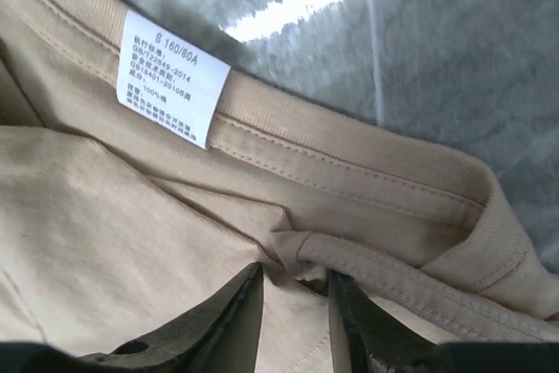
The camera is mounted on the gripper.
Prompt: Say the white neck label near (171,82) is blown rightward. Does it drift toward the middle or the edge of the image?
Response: The middle

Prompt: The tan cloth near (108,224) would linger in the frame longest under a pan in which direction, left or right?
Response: Left

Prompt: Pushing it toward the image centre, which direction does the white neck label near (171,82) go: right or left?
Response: Right

